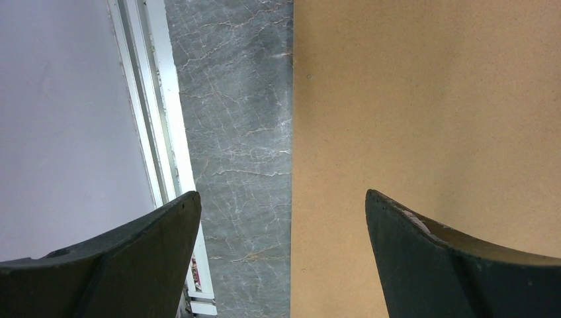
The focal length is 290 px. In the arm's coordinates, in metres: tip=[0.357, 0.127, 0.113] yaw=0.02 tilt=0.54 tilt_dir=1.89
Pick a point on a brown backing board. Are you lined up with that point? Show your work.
Brown backing board: at (427, 76)
Going straight down, the gripper lands at: (302, 140)
Gap right in the image ≈ 0.090 m
Gap up in the image ≈ 0.053 m
Image right, in the arm's axes = (cos(yaw), sin(yaw)) = (cos(0.02), sin(0.02)) = (1.000, 0.020)
Image up, in the arm's axes = (-sin(yaw), cos(yaw)) = (-0.020, 1.000)
Move = gap right × image right + gap up × image up = 0.090 × (1.000, 0.020) + 0.053 × (-0.020, 1.000) = (0.089, 0.055) m
Goal = tip + move = (0.357, 0.127) + (0.089, 0.055) = (0.446, 0.182) m
Distance to move = √(0.089² + 0.055²) = 0.105 m
Lined up (within 0.02 m)? 0.105 ≥ 0.02, so no
